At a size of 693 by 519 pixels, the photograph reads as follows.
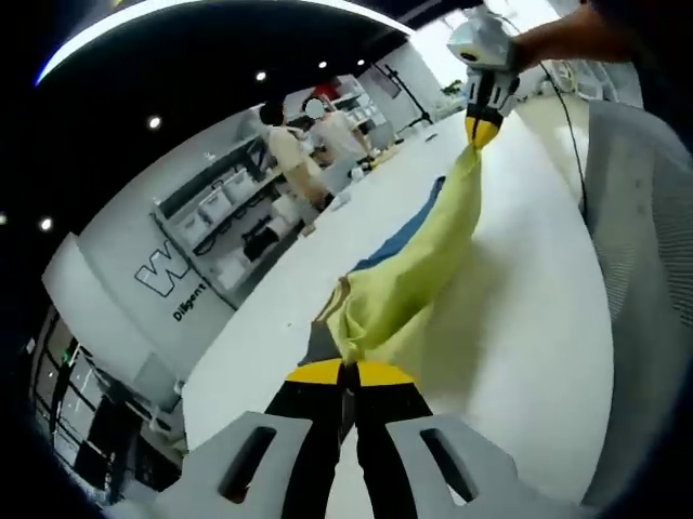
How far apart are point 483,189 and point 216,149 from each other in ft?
10.59

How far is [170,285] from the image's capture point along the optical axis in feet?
6.28

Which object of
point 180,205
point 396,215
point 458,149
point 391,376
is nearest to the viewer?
point 391,376

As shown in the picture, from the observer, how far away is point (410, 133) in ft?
6.12

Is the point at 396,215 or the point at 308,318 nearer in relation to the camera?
the point at 308,318

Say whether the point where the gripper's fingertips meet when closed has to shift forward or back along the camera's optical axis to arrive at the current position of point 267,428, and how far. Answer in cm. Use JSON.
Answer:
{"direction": "back", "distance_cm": 7.3}

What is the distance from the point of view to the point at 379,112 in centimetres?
427.2

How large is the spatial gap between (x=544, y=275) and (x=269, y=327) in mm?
634

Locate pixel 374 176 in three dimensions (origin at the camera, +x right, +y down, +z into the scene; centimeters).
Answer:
(13.2, -47.9, 126.5)

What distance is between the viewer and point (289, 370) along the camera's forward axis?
38.9 cm

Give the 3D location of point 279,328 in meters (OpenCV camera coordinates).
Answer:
(-0.183, 0.176, 0.553)

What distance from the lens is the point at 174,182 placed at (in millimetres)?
2054

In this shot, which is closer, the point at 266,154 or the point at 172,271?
the point at 172,271

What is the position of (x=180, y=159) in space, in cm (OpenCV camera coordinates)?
(-217.1, -127.5, 211.0)

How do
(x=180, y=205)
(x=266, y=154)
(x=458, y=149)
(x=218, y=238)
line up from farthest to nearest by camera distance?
(x=266, y=154), (x=218, y=238), (x=180, y=205), (x=458, y=149)

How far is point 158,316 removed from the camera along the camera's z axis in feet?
5.73

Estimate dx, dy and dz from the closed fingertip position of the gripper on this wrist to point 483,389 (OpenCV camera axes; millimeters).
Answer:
(129, 74, 43)

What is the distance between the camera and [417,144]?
1.29 meters

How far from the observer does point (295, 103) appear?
3576mm

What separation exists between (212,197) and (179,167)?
40.24 inches

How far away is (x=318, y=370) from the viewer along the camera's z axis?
9.3 cm

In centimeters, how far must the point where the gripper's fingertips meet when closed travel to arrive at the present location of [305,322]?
39.3

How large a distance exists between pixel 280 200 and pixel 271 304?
1.98 metres

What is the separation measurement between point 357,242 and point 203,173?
2143 mm

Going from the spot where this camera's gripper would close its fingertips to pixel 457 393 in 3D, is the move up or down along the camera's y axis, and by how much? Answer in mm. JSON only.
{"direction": "down", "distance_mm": 83}

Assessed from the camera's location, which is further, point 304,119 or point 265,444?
point 304,119

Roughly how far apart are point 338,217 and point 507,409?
3.216 feet
